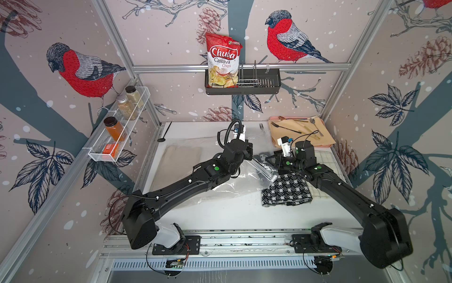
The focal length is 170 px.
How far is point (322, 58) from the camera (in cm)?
95.4
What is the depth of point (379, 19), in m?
0.77
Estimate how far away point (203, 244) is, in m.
0.76
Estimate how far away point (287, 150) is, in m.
0.75
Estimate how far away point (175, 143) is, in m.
1.10
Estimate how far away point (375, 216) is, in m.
0.42
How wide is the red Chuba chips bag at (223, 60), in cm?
15.7
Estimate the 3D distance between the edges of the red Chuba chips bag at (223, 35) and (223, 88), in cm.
23.7
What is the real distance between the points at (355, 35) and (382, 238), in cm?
90.9
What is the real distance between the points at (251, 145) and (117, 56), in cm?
81.9
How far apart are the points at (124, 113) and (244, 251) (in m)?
0.81
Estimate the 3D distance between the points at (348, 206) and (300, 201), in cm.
28.6
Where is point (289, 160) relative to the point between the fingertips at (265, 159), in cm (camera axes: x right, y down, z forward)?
7.9, -0.7, -10.3
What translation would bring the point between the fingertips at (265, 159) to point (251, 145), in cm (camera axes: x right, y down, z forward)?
-9.0, -7.3, -17.1
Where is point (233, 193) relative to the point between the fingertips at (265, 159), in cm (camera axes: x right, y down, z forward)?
-15.4, 13.6, -8.2
